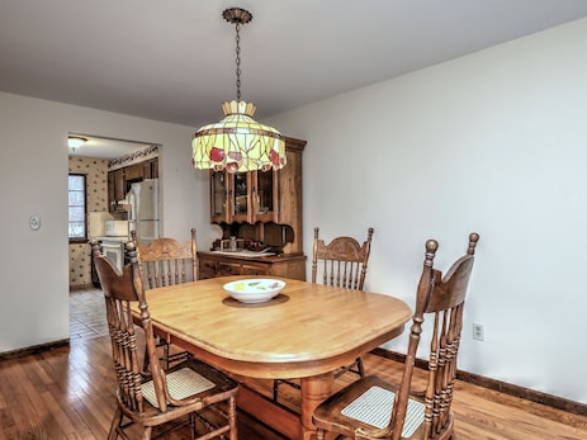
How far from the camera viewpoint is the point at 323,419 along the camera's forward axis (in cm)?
132

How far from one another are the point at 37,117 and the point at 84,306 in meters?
2.73

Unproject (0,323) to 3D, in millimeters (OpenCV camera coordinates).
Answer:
(-2537, 912, 3428)

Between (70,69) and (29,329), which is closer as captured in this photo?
(70,69)

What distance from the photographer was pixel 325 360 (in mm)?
1294

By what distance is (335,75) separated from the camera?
3002 mm

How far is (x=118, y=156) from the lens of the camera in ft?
21.7

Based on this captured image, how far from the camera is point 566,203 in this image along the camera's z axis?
2134 mm

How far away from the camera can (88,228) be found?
6.82 metres

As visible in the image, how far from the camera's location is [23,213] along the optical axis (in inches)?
140

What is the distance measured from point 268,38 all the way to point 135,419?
7.06ft

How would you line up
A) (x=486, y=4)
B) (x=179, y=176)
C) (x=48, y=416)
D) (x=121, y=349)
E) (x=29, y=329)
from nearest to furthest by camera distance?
(x=121, y=349) → (x=486, y=4) → (x=48, y=416) → (x=29, y=329) → (x=179, y=176)

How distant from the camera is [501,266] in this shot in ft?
7.91

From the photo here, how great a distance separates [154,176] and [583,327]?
503 cm

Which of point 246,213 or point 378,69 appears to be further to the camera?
point 246,213

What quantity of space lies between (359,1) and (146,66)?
1666mm

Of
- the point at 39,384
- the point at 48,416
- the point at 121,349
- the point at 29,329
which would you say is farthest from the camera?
the point at 29,329

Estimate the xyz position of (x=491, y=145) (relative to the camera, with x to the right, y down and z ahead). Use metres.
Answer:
(1.36, -0.51, 2.47)

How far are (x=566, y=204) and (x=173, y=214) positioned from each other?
3854mm

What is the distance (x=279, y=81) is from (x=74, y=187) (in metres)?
5.23

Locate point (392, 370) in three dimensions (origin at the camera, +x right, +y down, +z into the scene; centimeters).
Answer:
(78, 118, 282)

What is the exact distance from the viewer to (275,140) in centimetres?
202

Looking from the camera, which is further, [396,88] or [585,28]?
[396,88]
